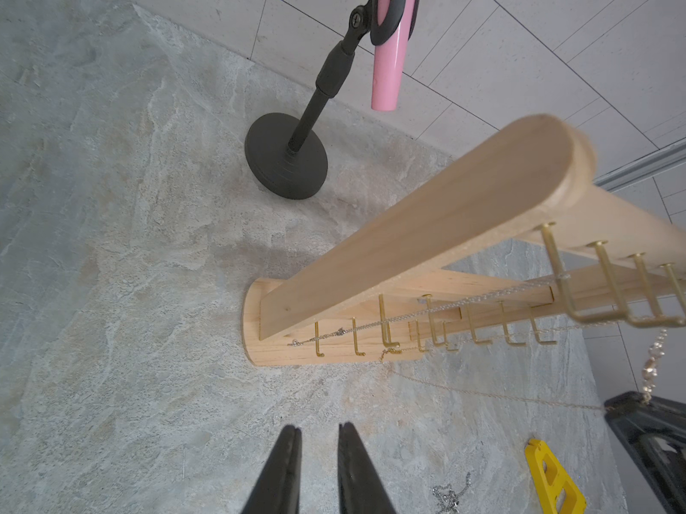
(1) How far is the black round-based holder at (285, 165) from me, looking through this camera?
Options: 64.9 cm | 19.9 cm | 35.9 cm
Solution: 35.9 cm
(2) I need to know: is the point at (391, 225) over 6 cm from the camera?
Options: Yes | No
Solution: Yes
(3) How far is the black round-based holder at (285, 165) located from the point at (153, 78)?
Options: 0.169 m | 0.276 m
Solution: 0.169 m
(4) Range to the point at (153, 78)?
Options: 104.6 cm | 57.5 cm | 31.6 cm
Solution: 31.6 cm
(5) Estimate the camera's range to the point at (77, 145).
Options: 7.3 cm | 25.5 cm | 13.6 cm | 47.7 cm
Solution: 25.5 cm
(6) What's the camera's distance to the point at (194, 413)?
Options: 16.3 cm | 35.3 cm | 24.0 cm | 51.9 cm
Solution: 24.0 cm
